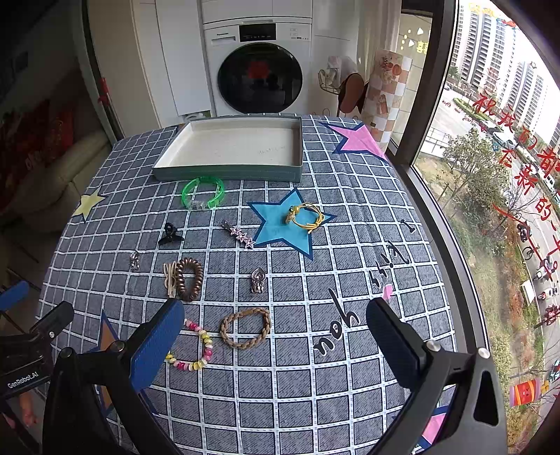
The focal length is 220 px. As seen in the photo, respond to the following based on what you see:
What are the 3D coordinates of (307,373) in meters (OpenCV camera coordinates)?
(0.038, 0.151, 0.205)

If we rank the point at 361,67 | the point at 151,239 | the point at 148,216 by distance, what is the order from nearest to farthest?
the point at 151,239 < the point at 148,216 < the point at 361,67

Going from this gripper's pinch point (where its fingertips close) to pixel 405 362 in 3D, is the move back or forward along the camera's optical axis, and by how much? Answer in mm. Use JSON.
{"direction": "back", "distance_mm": 67}

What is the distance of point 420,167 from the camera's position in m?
1.031

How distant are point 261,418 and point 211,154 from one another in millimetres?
468

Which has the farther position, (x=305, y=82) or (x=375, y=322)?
(x=305, y=82)

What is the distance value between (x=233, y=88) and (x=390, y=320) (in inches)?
53.47

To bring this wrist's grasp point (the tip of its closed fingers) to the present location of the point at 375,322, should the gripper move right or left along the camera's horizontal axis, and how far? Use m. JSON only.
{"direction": "right", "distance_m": 0.048}

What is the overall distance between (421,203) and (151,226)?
1.090 meters

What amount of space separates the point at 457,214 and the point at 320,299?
1193 millimetres

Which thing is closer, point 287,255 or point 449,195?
point 287,255

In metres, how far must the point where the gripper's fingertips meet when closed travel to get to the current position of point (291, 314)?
0.130

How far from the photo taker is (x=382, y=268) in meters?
0.275

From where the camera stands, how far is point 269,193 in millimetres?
356

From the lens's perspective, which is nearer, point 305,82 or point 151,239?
point 151,239

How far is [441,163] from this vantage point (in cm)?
112.8

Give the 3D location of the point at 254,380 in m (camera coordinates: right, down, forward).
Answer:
(-0.022, 0.157, 0.202)

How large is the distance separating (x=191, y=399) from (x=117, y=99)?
1.278 metres

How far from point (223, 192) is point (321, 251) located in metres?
0.188

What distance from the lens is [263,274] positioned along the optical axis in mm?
272

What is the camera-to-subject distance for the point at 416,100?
28.40 inches

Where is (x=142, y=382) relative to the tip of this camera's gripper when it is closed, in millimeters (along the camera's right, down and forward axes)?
(-50, 17, -74)

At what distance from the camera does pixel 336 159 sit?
0.409 metres

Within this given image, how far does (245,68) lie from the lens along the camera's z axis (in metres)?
0.925

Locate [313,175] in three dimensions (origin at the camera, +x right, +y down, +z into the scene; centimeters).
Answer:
(7.3, -11.8, 38.3)

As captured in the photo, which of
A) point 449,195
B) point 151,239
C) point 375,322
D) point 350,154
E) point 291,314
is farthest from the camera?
point 449,195

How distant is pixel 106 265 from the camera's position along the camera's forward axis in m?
0.281
